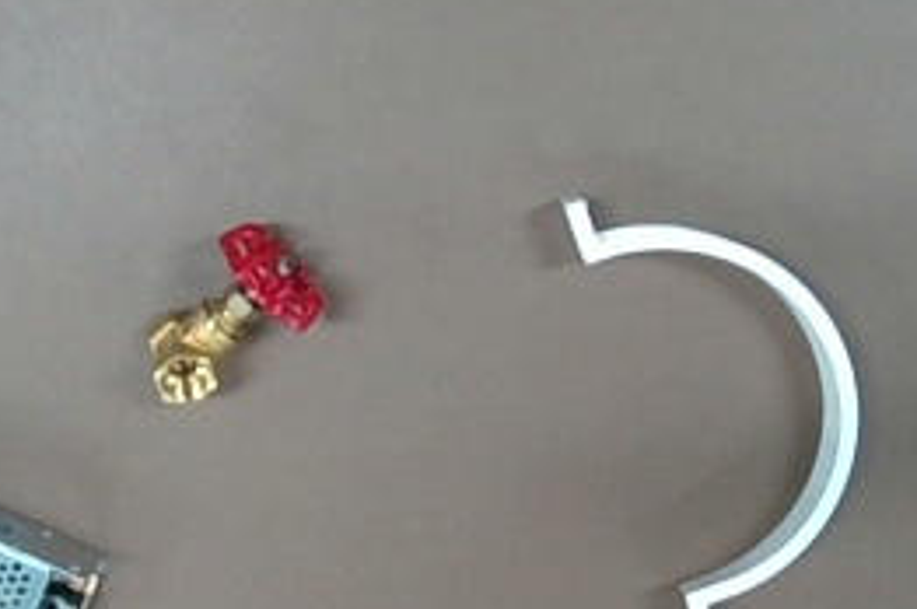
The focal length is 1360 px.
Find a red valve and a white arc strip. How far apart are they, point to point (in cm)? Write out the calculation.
Red valve: at (274, 278), depth ≈ 53.4 cm
White arc strip: at (789, 540), depth ≈ 56.8 cm
Gap across the image ≈ 23.8 cm
Depth gap = 56.8 - 53.4 = 3.4 cm
Straight-line distance = sqrt(gap across the image^2 + depth gap^2) = sqrt(23.8^2 + 3.4^2) = 24.0 cm
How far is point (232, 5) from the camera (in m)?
0.55
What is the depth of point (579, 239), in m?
0.54
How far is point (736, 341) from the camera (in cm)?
57.5
